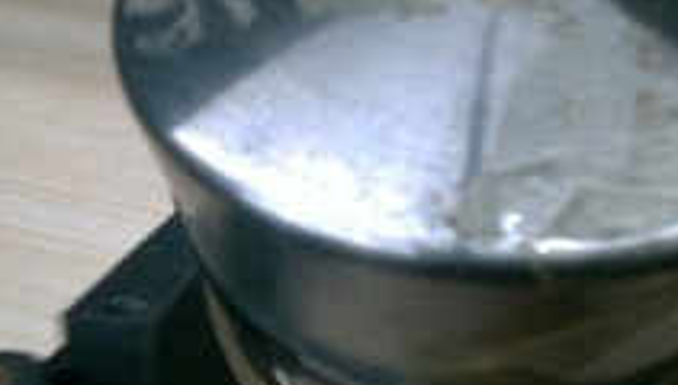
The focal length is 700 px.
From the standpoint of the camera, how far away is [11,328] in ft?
0.543

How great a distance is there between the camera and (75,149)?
198 mm

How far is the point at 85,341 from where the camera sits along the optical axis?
71mm

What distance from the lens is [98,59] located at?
221 millimetres

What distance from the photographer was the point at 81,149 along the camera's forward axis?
0.648 ft

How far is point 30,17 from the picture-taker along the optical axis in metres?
0.239

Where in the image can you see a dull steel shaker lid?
(518, 94)

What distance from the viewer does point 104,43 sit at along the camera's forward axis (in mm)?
226
